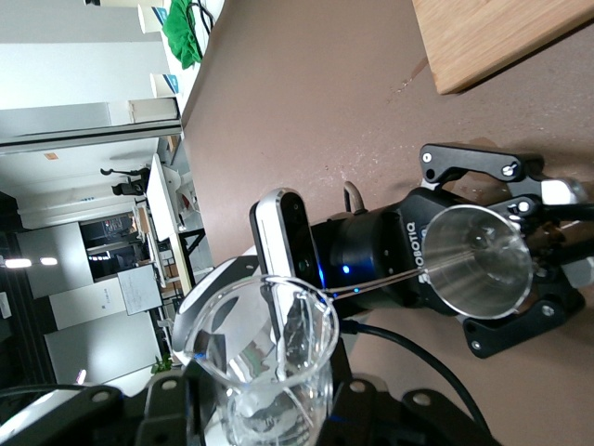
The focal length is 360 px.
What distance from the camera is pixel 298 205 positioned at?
0.233 m

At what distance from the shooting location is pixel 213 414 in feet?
0.464

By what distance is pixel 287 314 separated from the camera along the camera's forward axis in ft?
0.532

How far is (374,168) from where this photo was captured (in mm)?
372

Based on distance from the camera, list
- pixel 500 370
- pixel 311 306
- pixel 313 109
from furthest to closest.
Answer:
pixel 313 109, pixel 500 370, pixel 311 306

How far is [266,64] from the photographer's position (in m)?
0.542

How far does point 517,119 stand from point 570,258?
0.104 meters

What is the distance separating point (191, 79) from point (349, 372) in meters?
1.005

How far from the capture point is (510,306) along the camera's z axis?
175 millimetres

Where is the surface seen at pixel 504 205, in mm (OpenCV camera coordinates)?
(106, -10, 184)

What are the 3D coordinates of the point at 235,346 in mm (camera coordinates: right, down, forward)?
(-28, 53, 156)

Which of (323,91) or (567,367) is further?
(323,91)

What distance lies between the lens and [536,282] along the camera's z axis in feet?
0.598

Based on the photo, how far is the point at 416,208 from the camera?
9.04 inches

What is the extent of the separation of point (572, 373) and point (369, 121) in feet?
0.861

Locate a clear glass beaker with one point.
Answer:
(269, 343)

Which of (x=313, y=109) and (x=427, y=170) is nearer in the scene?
(x=427, y=170)

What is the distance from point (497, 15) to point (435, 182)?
104 millimetres
